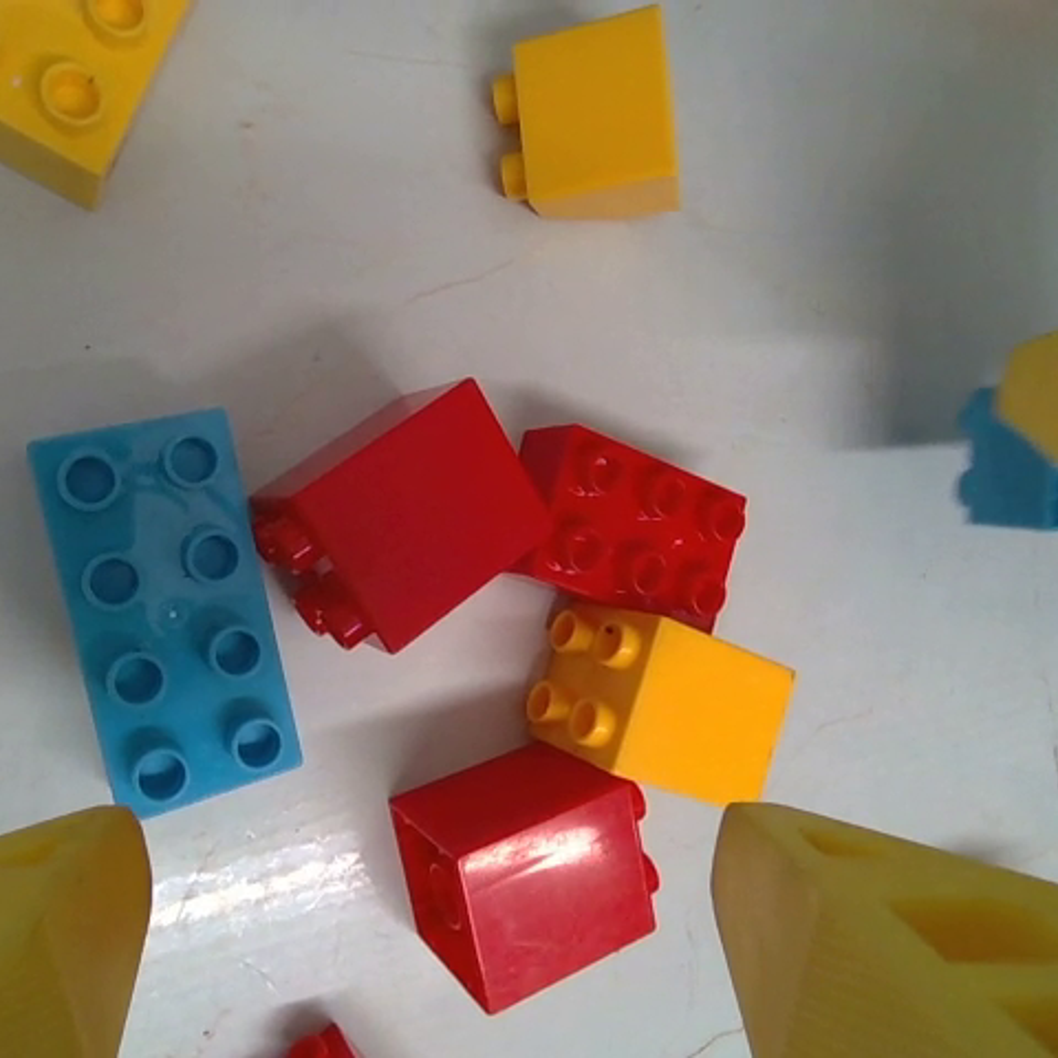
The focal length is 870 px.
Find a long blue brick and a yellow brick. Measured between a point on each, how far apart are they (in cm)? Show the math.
Long blue brick: at (162, 607), depth ≈ 14.0 cm
Yellow brick: at (662, 706), depth ≈ 16.6 cm
Offset in the image plane ≈ 9.1 cm
Depth offset = 16.6 - 14.0 = 2.6 cm
Straight-line distance = √(offset in the image plane² + depth offset²) = √(9.1² + 2.6²) = 9.5 cm
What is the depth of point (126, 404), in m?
0.155
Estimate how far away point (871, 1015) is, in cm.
6.3
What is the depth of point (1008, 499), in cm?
17.5
